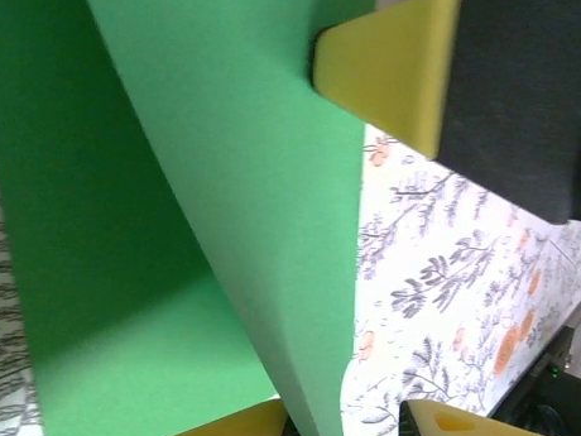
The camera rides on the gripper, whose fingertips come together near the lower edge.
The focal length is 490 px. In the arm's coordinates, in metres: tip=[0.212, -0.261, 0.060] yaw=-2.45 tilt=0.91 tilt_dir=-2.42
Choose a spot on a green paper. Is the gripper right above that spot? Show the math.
Green paper: pixel (143, 354)
Going straight down, the gripper lands at: (195, 333)
Error right in the picture ≈ -0.014 m
Error up in the picture ≈ 0.001 m
Picture right, in the arm's axes = (cos(yaw), sin(yaw)) = (cos(-2.45), sin(-2.45)) = (-0.770, -0.638)
Picture up, in the arm's axes = (-sin(yaw), cos(yaw)) = (0.638, -0.770)
Move = error right · picture right + error up · picture up = -0.014 · (-0.770, -0.638) + 0.001 · (0.638, -0.770) = (0.011, 0.008) m
Target = tip + move = (0.212, -0.261) + (0.011, 0.008) = (0.223, -0.253) m
Distance to move = √(0.011² + 0.008²) = 0.014 m
Lined up (within 0.02 m)? 0.014 < 0.02, so yes
